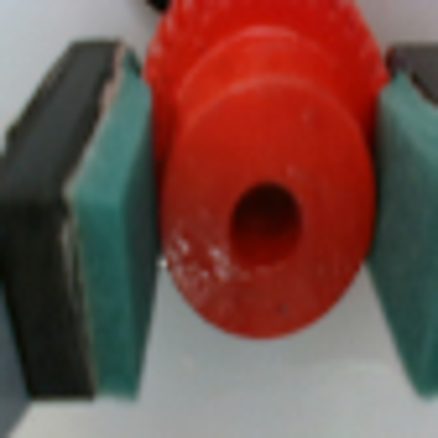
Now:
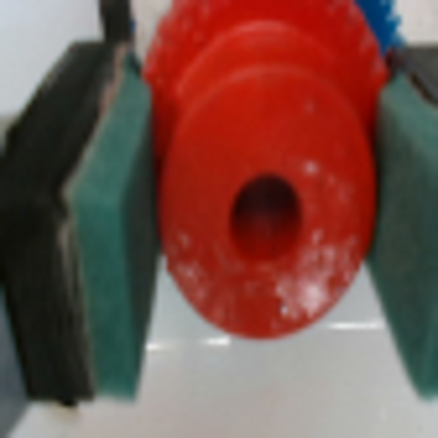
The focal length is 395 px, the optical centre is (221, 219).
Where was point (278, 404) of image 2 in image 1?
out of view
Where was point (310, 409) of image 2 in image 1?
out of view
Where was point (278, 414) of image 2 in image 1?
out of view
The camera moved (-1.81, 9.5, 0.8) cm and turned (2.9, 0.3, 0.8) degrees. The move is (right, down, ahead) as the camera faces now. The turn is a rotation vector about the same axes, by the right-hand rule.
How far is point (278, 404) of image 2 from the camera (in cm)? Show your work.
Same point in image 1: out of view, so can't triangulate
Depth by eye ~ 40.7 cm
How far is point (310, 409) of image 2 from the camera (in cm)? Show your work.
Same point in image 1: out of view, so can't triangulate
Depth by eye ~ 40.9 cm
